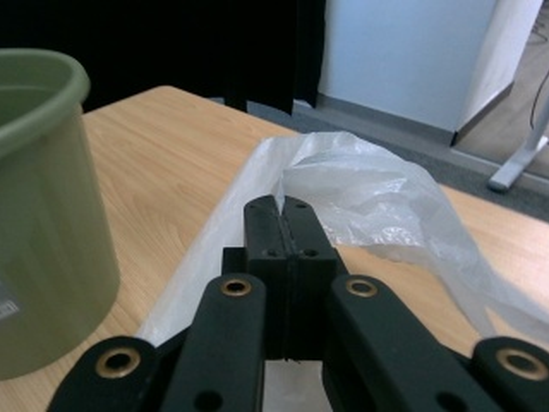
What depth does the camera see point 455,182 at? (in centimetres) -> 154.9 centimetres.
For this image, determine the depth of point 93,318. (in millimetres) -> 304 millimetres.
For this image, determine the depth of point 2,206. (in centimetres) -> 19.6 centimetres.
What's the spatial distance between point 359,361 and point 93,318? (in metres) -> 0.304 metres.
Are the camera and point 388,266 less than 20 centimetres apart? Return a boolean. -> False
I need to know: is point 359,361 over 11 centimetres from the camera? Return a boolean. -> False
